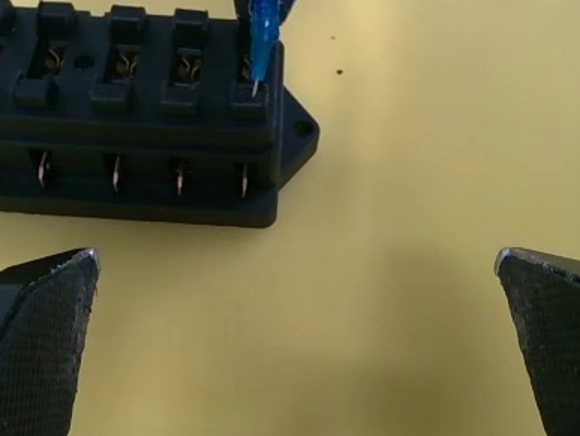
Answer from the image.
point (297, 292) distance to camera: 13.2 cm
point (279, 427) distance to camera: 11.5 cm
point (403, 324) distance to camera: 12.8 cm
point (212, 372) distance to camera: 12.0 cm
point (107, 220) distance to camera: 13.8 cm
